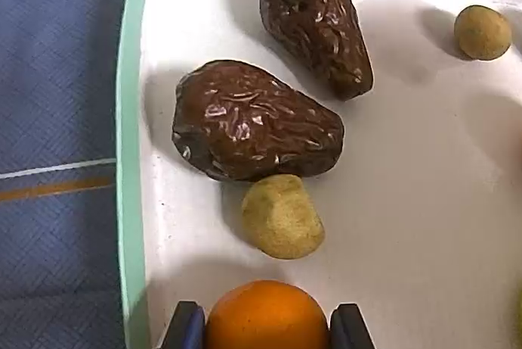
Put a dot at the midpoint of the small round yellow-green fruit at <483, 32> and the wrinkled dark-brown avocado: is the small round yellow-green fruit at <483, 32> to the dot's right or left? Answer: right
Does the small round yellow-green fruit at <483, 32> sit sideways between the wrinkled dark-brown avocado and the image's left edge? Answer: no
